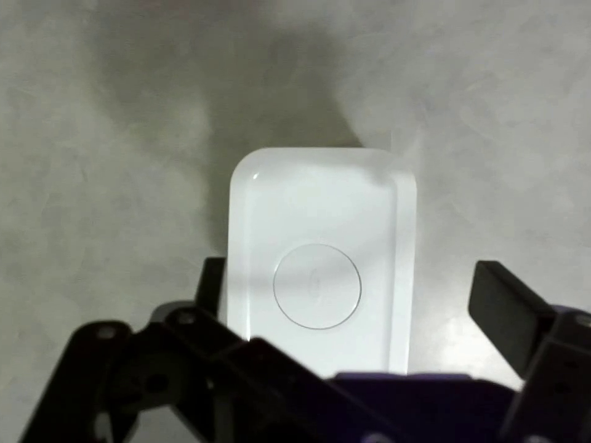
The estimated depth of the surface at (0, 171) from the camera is 47.1 centimeters.
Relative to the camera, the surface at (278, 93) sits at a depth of 42.0 centimeters.
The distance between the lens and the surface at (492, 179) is 40.1 centimeters.
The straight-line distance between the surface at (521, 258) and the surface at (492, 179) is 7.3 centimeters.
